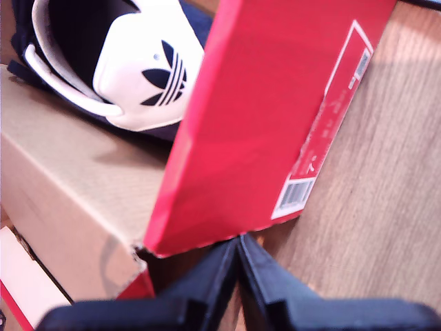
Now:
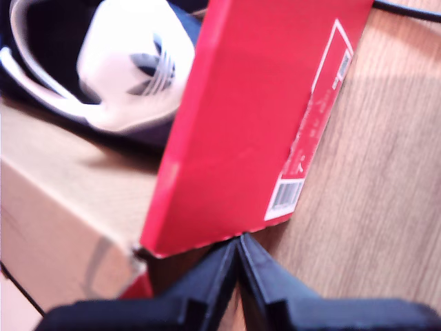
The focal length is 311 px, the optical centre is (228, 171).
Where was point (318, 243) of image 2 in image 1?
[348, 232]
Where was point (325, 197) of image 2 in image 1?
[358, 185]
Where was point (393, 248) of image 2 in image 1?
[430, 239]
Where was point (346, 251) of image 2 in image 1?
[379, 241]
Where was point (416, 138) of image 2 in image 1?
out of view
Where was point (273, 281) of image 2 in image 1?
on the gripper
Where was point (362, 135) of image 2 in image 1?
[401, 120]
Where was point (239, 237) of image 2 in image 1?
on the gripper
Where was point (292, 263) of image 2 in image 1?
[321, 251]
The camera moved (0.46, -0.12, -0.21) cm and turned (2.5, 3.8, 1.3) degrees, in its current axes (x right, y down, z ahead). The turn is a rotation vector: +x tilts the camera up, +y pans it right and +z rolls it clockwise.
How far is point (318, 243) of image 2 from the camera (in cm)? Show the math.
Same point in image 1: (348, 232)
Lens distortion: small
Without the rotation = (348, 232) rotated by (-2.5, -3.8, -1.3) degrees = (327, 242)
Parallax in x = 327 - 318 = 9 px, too small to triangulate
Depth by eye ≈ 17.0 cm
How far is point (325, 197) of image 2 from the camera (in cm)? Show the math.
Same point in image 1: (358, 185)
Lens distortion: small
Without the rotation = (358, 185) rotated by (-2.5, -3.8, -1.3) degrees = (335, 195)
Parallax in x = 335 - 325 = 10 px
Pixels from centre = 335 - 228 = 107 px
Depth = (focal length * move right - pixels from centre * move ahead) / parallax = (311 * 0.46 - 107 * (-0.21)) / 10 = (143.06 - (-22.47)) / 10 = 165.53 / 10 = 16.6 cm
